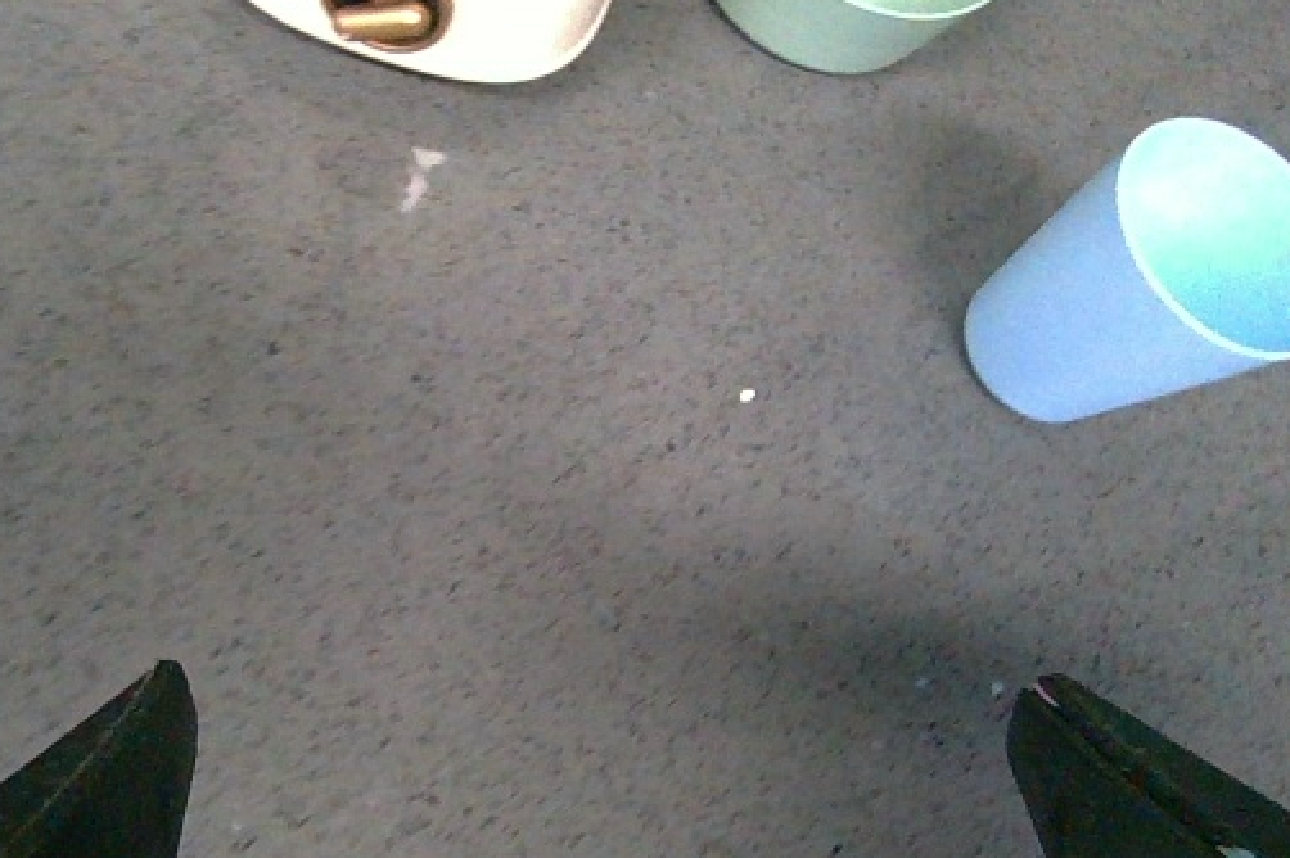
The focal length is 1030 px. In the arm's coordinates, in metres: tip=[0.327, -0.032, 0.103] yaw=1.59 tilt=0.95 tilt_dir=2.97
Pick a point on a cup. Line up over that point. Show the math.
Cup: pixel (1139, 281)
Going straight down, the gripper lands at: (344, 837)
Gap right in the picture: about 0.190 m
Gap up in the picture: about 0.142 m
Picture right, in the arm's axes = (cos(yaw), sin(yaw)) = (cos(1.59), sin(1.59)) = (-0.019, 1.000)
Picture up, in the arm's axes = (-sin(yaw), cos(yaw)) = (-1.000, -0.019)
Move = gap right * picture right + gap up * picture up = 0.190 * (-0.019, 1.000) + 0.142 * (-1.000, -0.019) = (-0.146, 0.187) m
Target = tip + move = (0.327, -0.032) + (-0.146, 0.187) = (0.181, 0.155) m
Length of the move = sqrt((-0.146)^2 + 0.187^2) = 0.237 m
Lined up to begin with (within 0.02 m)? 0.237 >= 0.02, so no
